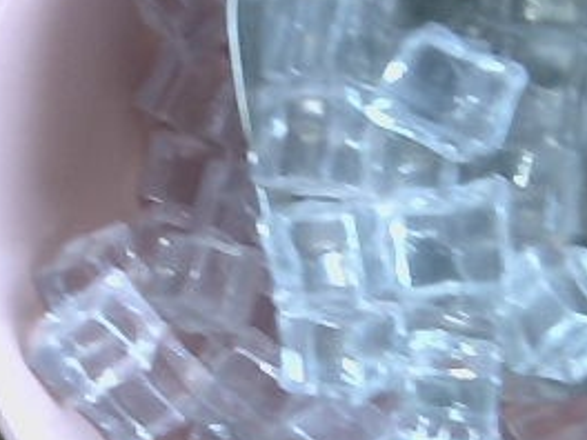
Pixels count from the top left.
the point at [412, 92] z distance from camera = 22.6 cm
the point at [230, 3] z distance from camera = 22.2 cm
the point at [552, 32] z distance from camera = 23.3 cm
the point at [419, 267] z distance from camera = 22.6 cm
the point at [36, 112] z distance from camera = 24.2 cm
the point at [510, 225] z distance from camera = 23.0 cm
